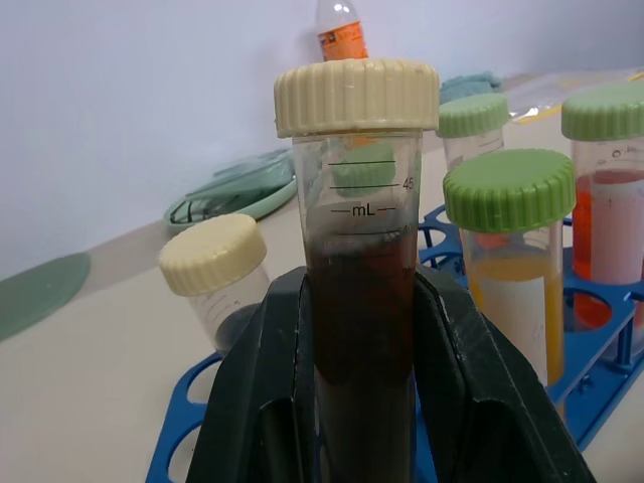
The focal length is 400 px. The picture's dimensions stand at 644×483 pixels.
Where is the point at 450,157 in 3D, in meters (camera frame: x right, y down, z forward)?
(0.064, -0.043, 0.199)

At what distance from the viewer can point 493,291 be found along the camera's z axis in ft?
0.382

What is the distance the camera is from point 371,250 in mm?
79

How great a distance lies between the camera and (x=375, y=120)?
0.230 feet

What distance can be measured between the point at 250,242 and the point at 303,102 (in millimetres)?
79

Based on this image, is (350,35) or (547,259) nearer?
(547,259)

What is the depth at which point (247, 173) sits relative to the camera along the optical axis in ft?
1.643

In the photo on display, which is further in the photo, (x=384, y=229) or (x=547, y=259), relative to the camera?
(x=547, y=259)

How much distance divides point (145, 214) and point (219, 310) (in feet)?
1.713

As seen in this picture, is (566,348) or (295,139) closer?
(295,139)

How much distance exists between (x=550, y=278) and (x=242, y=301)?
3.96 inches

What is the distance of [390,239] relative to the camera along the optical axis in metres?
0.079

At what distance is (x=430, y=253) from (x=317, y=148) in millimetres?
158

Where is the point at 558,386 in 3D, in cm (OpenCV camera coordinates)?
(7.6, 4.6, 12.6)

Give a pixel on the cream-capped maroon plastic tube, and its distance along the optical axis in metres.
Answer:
(359, 301), 0.081 metres

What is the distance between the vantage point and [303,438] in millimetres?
62

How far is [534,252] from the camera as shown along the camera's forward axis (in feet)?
0.354

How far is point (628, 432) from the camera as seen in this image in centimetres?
15.8
